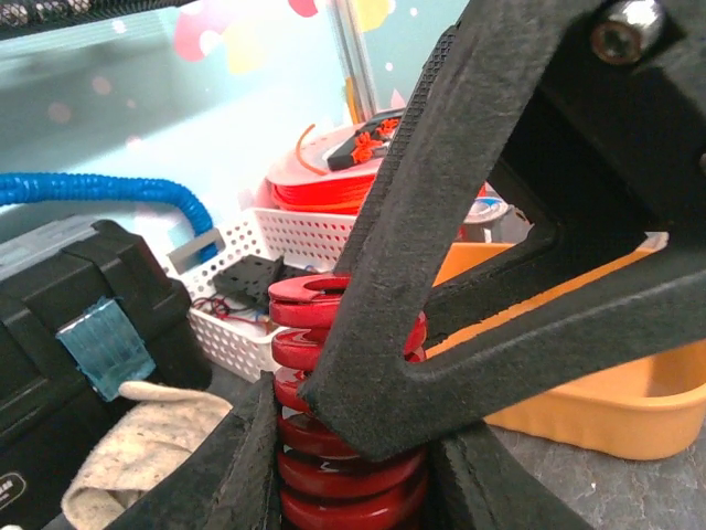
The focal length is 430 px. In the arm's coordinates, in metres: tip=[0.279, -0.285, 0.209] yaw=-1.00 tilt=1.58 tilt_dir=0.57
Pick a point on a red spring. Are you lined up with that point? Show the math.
Red spring: at (334, 490)
Where the gripper would land, going straight down: (362, 421)
Error right in the image ≈ -0.002 m
Error up in the image ≈ -0.022 m
Image right, in the arm's axes = (cos(yaw), sin(yaw)) = (cos(-1.00), sin(-1.00)) = (0.540, -0.841)
Image up, in the arm's axes = (-sin(yaw), cos(yaw)) = (0.841, 0.540)
Move = error right · image right + error up · image up = -0.002 · (0.540, -0.841) + (-0.022) · (0.841, 0.540) = (-0.020, -0.010) m
Target = tip + move = (0.279, -0.285) + (-0.020, -0.010) = (0.259, -0.295) m
Distance to move = √((-0.020)² + (-0.010)²) = 0.022 m
Lined up (within 0.02 m)? 0.022 ≥ 0.02, so no
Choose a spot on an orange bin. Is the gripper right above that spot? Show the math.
Orange bin: at (638, 409)
Where the gripper would land, going straight down: (362, 421)
Error right in the image ≈ 0.114 m
Error up in the image ≈ 0.106 m
Image right, in the arm's axes = (cos(yaw), sin(yaw)) = (cos(-1.00), sin(-1.00)) = (0.540, -0.841)
Image up, in the arm's axes = (-sin(yaw), cos(yaw)) = (0.841, 0.540)
Move = error right · image right + error up · image up = 0.114 · (0.540, -0.841) + 0.106 · (0.841, 0.540) = (0.151, -0.039) m
Target = tip + move = (0.279, -0.285) + (0.151, -0.039) = (0.430, -0.324) m
Distance to move = √(0.151² + (-0.039)²) = 0.156 m
Lined up (within 0.02 m)? 0.156 ≥ 0.02, so no
